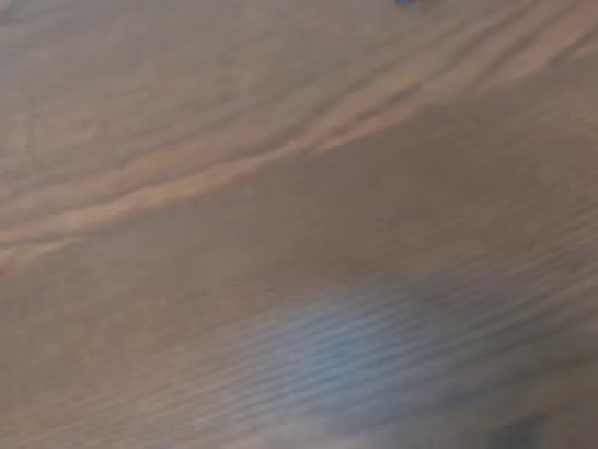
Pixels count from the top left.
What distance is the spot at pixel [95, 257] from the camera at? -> Looks like 39.5 centimeters.
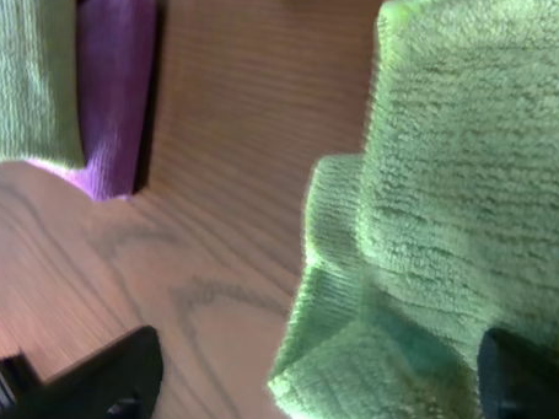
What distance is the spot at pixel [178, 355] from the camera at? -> Looks like 23.1 centimeters.
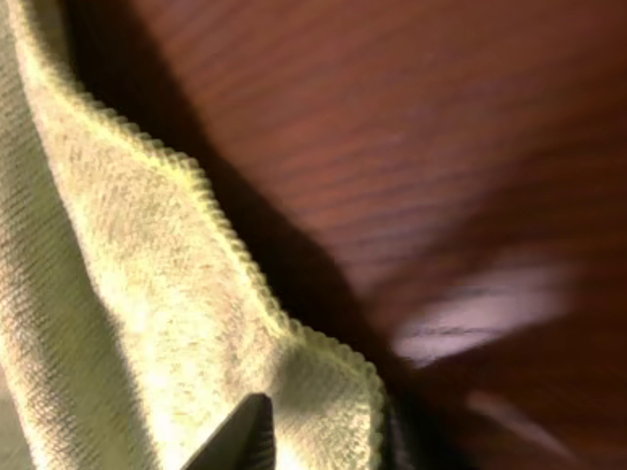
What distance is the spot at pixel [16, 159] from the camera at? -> Looks like 13.9 centimeters.
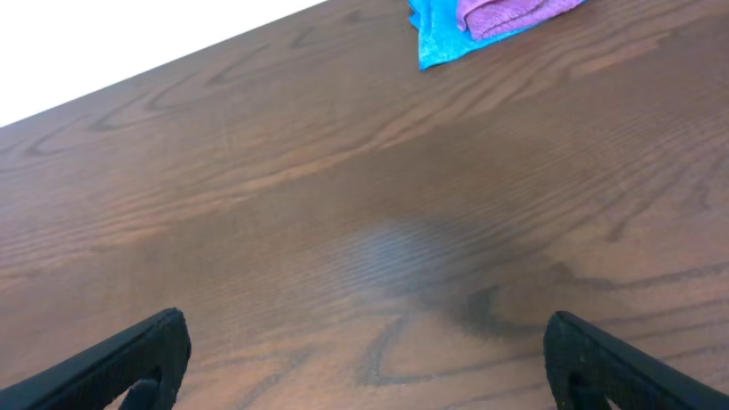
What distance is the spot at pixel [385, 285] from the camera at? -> Looks like 31.8 centimeters.
